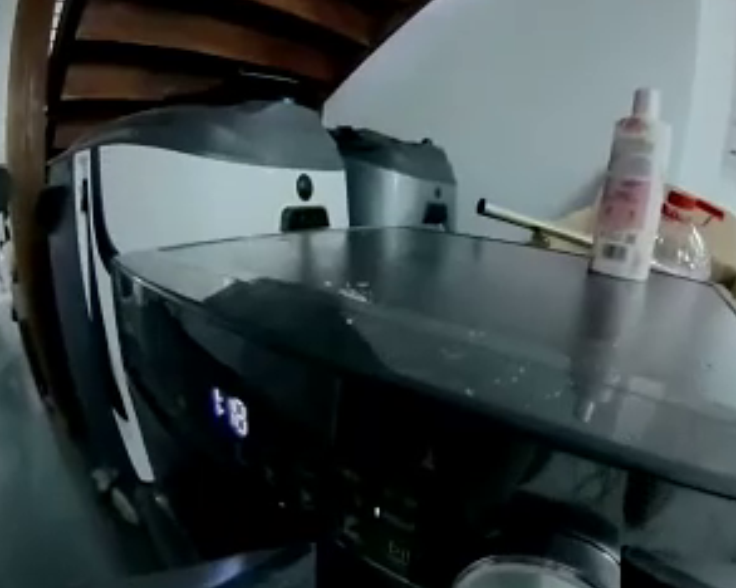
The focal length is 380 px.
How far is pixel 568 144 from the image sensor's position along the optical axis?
4.371 ft

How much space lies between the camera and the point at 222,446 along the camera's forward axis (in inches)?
6.71

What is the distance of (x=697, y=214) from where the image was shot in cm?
62.4

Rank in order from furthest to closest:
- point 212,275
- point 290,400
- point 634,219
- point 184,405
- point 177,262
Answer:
1. point 634,219
2. point 177,262
3. point 212,275
4. point 184,405
5. point 290,400

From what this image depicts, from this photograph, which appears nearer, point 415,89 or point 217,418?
point 217,418

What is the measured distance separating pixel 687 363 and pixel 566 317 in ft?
0.208

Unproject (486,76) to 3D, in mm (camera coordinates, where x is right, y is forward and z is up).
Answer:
(445, 1461, 919)

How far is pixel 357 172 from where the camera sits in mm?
1215

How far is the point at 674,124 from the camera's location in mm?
1077

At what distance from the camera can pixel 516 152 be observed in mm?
1462

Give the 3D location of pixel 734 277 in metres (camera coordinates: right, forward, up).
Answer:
(1.100, 0.836, 0.103)

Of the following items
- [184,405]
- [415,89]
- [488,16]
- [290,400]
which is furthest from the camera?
[415,89]

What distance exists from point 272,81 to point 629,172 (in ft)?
2.206

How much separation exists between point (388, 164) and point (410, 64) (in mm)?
767

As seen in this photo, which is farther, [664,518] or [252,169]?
[252,169]

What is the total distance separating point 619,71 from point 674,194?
0.862 metres

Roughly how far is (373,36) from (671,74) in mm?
1280

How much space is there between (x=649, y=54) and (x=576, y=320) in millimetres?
1580

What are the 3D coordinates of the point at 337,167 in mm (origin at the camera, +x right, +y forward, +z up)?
(-74, 890, 292)

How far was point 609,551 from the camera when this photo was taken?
0.082 m

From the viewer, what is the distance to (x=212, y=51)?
4.676 feet

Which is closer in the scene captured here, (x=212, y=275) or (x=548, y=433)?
(x=548, y=433)

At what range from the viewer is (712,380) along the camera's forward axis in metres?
0.103
